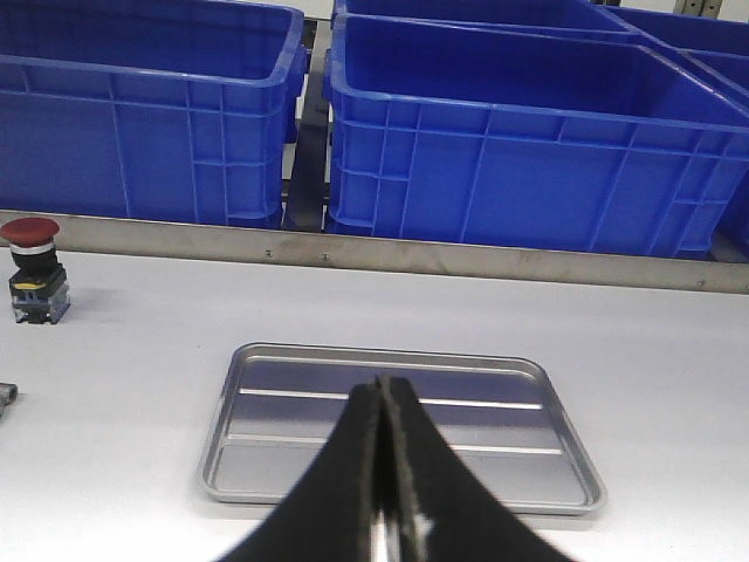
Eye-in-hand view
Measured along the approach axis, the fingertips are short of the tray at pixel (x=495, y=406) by 25.6 centimeters.
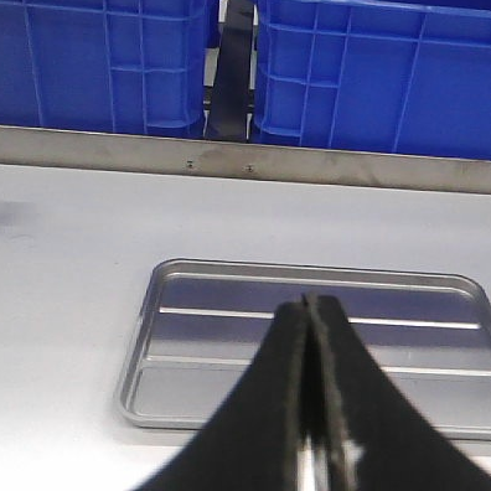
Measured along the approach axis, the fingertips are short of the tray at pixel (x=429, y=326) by 25.6 centimeters.
